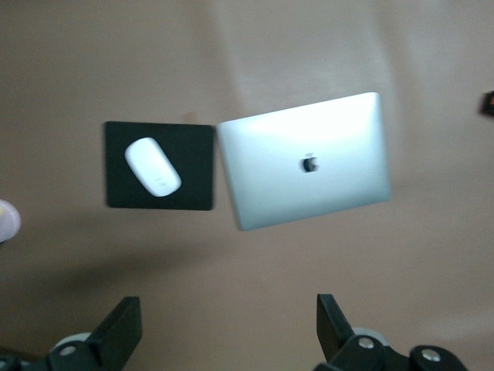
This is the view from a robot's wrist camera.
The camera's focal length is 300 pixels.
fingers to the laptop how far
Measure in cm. 43.4
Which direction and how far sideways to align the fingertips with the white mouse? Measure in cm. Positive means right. -16.5
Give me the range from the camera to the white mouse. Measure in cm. 53.7
